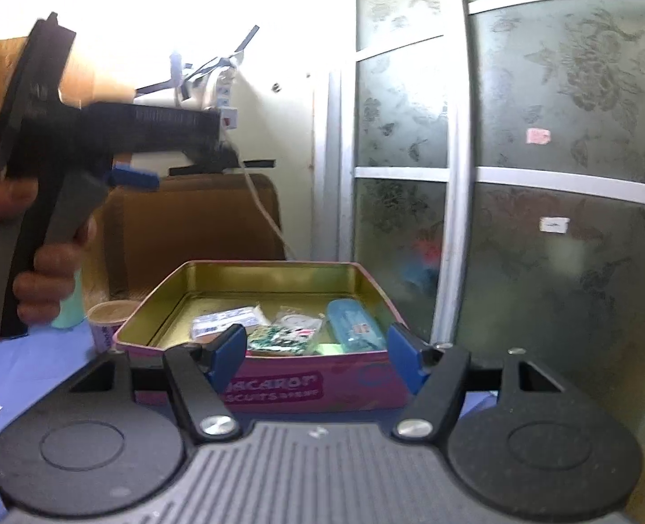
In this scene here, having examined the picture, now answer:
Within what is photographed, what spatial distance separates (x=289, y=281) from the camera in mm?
574

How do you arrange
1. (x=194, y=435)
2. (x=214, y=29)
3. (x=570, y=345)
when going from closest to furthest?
(x=194, y=435) < (x=570, y=345) < (x=214, y=29)

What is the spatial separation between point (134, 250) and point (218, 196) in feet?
0.621

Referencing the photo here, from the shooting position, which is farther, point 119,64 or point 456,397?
point 119,64

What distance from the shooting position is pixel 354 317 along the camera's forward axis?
433mm

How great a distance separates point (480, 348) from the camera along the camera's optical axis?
0.465 meters

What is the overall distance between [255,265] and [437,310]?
31.0cm

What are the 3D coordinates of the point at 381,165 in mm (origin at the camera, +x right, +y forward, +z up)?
(120, 651, 194)

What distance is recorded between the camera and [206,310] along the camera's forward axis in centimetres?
49.9

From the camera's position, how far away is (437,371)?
79 millimetres

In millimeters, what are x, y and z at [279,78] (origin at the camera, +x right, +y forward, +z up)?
(-94, 664, 410)

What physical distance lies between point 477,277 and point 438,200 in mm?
156

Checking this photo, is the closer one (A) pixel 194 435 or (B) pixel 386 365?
(A) pixel 194 435

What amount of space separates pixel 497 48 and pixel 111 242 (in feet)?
2.346

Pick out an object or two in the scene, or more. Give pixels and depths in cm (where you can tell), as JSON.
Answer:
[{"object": "clear round-patterned packet", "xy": [295, 322]}, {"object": "blue table cover", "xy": [34, 357]}, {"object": "light blue pouch", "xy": [354, 324], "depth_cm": 41.8}, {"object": "pink biscuit tin", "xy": [369, 382], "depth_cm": 29.1}, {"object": "paper cup", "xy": [108, 322], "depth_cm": 32.7}]

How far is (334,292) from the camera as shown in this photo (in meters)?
0.582

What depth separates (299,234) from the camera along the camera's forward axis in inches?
30.30

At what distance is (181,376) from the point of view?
0.074m
